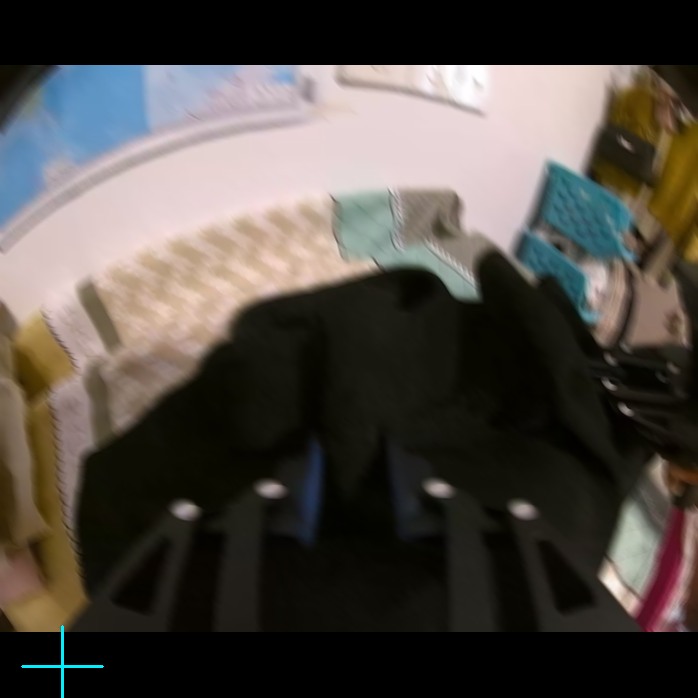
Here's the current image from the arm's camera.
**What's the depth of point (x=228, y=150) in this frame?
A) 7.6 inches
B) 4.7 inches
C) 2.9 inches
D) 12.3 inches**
A)

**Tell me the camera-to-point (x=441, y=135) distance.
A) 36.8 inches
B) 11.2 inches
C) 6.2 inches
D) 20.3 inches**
B)

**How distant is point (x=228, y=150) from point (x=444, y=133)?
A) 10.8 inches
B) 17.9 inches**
A)

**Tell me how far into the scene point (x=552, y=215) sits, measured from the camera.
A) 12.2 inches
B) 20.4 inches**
B)

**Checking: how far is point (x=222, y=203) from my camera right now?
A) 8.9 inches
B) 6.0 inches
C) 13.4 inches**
A)

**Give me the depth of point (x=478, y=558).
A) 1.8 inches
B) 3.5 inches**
A)

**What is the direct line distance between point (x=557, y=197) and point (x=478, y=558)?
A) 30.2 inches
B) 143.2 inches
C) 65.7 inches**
A)

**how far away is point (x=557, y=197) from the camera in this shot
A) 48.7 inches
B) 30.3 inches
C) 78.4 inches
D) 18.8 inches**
D)

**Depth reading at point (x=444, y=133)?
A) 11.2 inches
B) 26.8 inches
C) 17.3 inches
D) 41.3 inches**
A)

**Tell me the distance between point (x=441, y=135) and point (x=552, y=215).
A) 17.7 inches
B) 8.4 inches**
A)

